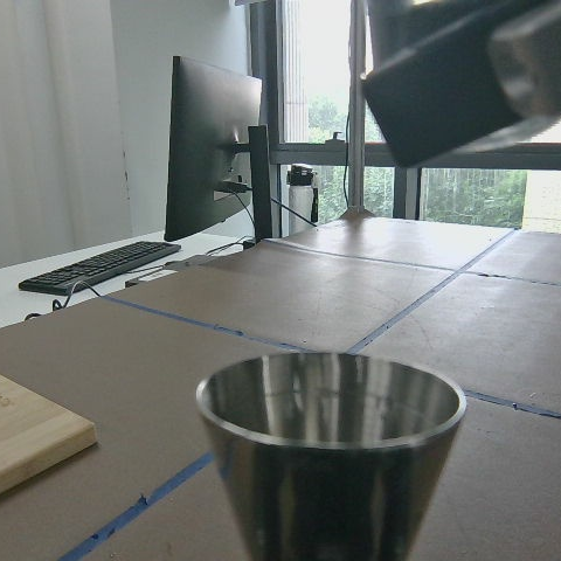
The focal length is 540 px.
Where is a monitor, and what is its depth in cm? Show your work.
Location: (219, 166)
Opposite edges: (218, 222), (225, 69)
Apparent size = sqrt((225 - 218)^2 + (222 - 69)^2) = 153 px
True size ≈ 31.0 cm
Depth = focal length * true size / apparent size = 540 * 31.0 / 153 = 109.4 cm
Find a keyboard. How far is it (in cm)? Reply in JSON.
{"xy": [104, 265], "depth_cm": 130.1}
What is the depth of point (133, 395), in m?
0.506
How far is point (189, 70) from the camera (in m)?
0.934
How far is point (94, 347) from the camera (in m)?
0.617
